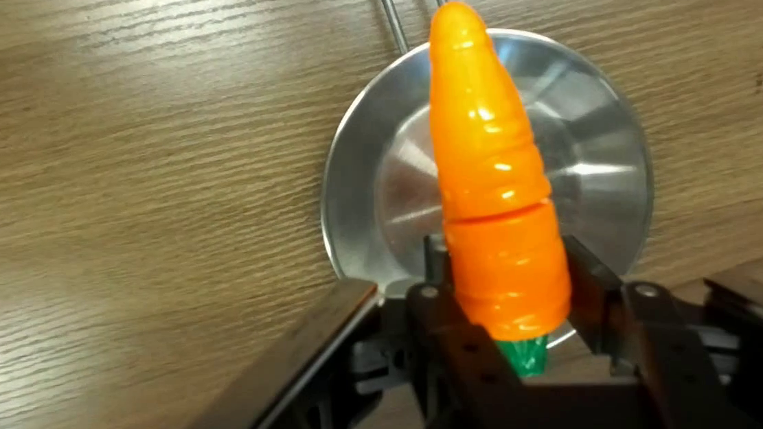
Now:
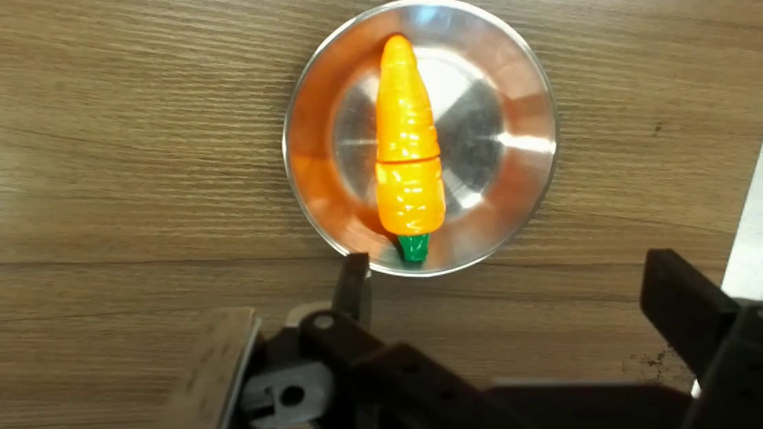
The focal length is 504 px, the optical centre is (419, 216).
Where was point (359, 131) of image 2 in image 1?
[407, 208]
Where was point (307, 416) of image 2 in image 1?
on the gripper
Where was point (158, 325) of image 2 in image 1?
out of view
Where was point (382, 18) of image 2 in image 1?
[397, 77]
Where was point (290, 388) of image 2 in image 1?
on the gripper
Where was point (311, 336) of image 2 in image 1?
on the gripper
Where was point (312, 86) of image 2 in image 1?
[341, 182]
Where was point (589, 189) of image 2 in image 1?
[699, 181]
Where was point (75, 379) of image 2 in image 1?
out of view
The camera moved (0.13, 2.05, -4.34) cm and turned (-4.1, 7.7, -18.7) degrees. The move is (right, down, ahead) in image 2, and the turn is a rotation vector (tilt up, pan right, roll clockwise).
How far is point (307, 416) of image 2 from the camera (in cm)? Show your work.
In image 1: it moves with the camera, so can't triangulate
Depth ≈ 11.5 cm
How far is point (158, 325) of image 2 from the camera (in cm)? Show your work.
In image 1: out of view, so can't triangulate
Depth ≈ 28.7 cm
